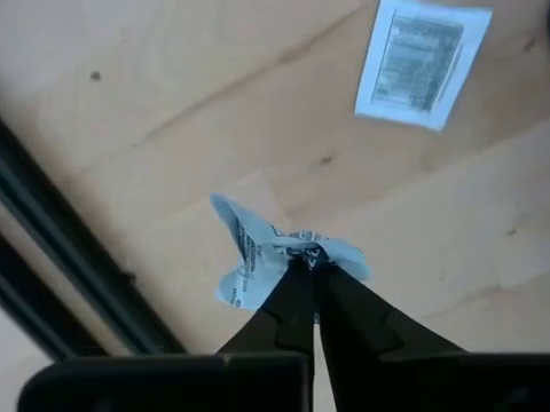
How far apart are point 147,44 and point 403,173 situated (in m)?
0.148

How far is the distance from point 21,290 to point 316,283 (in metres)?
0.225

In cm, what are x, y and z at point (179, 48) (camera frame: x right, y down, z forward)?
(-4.7, -7.8, 18.4)

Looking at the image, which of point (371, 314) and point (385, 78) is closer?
point (371, 314)

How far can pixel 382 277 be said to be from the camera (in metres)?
0.228

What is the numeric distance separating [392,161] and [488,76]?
0.061 metres

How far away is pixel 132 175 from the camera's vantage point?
212 millimetres

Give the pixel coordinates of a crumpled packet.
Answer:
[252, 258]

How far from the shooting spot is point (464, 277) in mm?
224

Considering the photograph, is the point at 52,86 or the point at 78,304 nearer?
the point at 52,86

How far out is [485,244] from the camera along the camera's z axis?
21.5 cm

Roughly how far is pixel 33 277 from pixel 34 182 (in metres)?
0.072

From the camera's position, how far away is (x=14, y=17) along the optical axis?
0.183m

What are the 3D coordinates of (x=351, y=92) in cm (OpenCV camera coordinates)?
(3.8, -5.7, 18.7)

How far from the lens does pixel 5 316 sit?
265 millimetres

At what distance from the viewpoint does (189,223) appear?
22.2cm

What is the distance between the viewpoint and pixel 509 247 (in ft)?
0.704

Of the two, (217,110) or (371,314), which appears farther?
(217,110)
